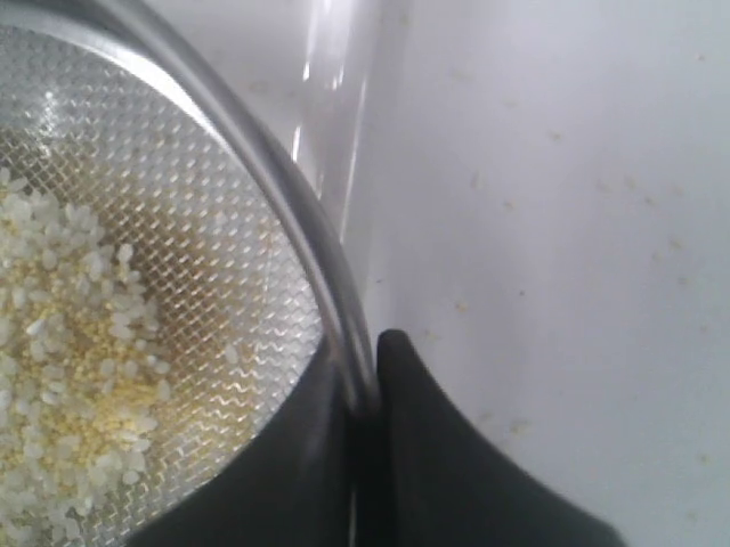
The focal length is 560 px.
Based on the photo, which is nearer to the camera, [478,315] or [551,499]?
[551,499]

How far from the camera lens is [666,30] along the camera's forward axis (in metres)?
0.14

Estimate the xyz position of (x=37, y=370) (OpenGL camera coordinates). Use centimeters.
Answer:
(-8.1, -3.0, -14.1)

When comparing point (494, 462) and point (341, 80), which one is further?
point (341, 80)

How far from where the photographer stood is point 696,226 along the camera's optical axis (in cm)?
14.0

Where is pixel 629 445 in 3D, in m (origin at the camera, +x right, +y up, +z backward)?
(0.067, -0.049, -0.143)

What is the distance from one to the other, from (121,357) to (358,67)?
93mm

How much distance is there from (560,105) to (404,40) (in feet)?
0.14

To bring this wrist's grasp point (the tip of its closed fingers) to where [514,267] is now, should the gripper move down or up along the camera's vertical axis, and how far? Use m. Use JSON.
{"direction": "up", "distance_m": 0.027}

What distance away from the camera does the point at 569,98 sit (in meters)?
0.14

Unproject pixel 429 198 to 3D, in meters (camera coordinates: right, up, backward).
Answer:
(0.017, 0.013, -0.142)

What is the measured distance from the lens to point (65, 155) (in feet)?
0.45

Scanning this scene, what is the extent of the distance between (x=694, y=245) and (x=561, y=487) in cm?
6.9

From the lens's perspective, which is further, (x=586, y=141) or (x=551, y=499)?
(x=586, y=141)

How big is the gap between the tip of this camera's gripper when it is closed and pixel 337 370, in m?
0.02

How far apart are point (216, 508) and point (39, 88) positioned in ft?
0.38

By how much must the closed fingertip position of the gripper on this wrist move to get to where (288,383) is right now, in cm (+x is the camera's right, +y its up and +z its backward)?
(-1.7, 0.0, -1.3)

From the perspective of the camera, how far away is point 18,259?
0.459ft

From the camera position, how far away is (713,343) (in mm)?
140

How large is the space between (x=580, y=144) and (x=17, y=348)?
14.8cm

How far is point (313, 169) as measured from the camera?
0.14m

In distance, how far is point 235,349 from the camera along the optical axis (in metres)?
0.14

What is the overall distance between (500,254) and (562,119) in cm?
3.7

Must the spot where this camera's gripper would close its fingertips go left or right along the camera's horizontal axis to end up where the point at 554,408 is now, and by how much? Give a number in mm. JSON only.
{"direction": "right", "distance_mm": 49}

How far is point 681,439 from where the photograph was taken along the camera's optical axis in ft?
0.47
